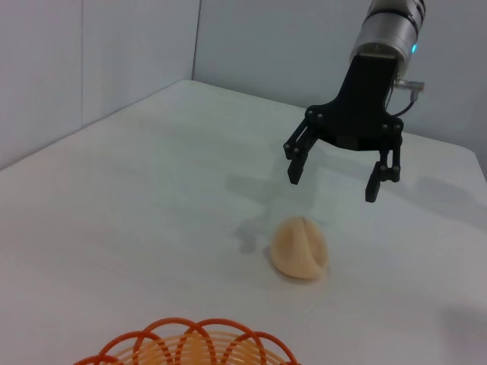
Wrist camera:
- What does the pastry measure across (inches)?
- About 2.2 in
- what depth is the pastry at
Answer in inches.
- About 17.2 in
